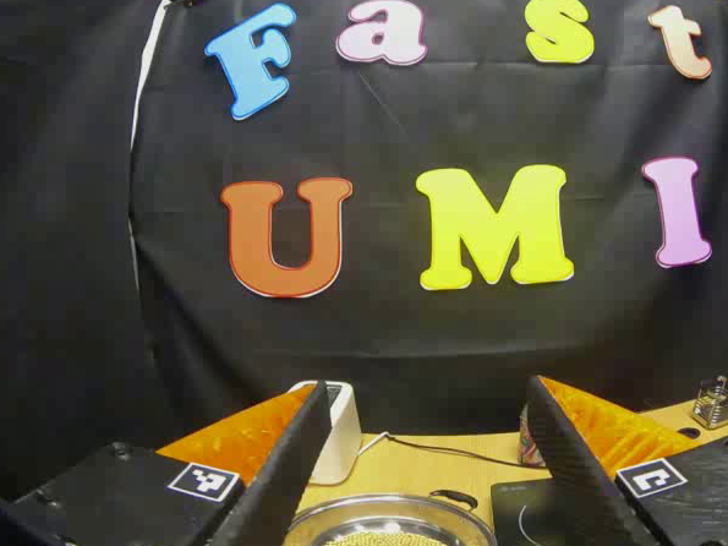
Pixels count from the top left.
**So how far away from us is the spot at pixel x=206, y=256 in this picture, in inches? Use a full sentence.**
Looking through the camera, the spot at pixel x=206, y=256 is about 35.4 in away.

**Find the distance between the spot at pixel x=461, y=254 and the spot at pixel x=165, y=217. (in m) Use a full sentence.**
The spot at pixel x=461, y=254 and the spot at pixel x=165, y=217 sit about 0.734 m from each other.

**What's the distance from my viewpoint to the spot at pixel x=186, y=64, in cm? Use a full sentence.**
Relative to the camera, the spot at pixel x=186, y=64 sits at a depth of 85.0 cm.

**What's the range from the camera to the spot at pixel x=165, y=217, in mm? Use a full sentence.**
The spot at pixel x=165, y=217 sits 906 mm from the camera.

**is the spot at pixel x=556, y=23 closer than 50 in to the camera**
Yes.

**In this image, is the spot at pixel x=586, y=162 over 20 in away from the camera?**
Yes.

